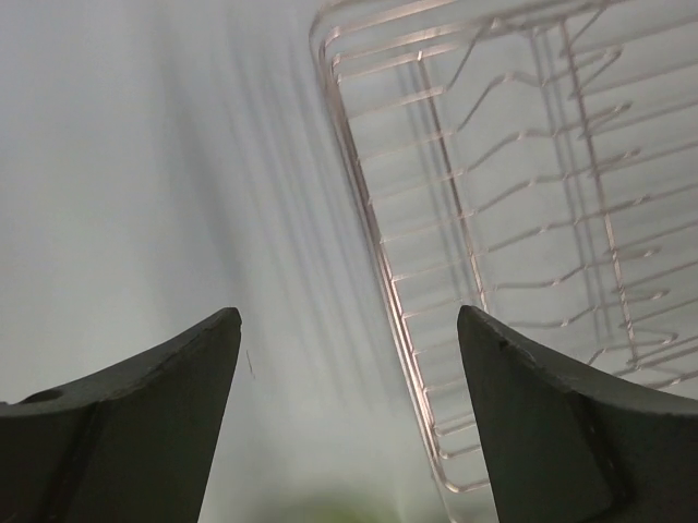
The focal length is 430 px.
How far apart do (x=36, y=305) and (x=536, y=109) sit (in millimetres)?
399

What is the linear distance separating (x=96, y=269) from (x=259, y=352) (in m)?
0.133

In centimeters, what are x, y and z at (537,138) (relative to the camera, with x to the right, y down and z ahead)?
(14.1, -9.2, 32.4)

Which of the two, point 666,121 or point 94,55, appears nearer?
point 94,55

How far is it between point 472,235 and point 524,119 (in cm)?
9.5

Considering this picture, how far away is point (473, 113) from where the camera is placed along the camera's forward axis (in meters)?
0.318

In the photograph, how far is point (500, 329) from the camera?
0.117 m

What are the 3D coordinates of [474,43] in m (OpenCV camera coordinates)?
(0.089, -0.158, 0.311)

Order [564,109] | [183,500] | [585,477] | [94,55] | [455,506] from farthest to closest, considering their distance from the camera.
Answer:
[455,506] → [564,109] → [94,55] → [183,500] → [585,477]

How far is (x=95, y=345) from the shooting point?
0.315 metres

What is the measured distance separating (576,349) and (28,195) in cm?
43.5

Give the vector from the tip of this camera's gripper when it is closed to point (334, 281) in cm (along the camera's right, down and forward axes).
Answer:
(-1.2, -0.1, 17.6)

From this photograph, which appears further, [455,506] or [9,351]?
[455,506]

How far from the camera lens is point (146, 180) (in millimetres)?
304

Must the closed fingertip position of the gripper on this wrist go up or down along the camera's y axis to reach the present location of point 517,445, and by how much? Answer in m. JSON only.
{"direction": "down", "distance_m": 0.025}

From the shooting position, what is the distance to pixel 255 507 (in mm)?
343

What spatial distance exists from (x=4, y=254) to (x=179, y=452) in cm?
29.8

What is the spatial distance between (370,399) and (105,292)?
21.7 centimetres

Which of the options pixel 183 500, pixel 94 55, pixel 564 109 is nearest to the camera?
pixel 183 500

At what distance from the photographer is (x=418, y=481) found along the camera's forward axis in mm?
353

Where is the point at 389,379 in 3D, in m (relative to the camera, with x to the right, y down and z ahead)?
(0.030, 0.096, 0.339)

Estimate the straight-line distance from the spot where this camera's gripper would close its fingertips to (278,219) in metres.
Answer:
0.181

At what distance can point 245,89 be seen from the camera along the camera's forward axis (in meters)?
0.303

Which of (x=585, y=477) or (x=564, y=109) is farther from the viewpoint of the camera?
(x=564, y=109)

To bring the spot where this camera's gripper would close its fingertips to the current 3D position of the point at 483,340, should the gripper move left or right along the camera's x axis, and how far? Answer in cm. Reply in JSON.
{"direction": "right", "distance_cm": 3.9}

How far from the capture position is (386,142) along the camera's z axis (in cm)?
31.5

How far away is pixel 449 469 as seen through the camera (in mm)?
355
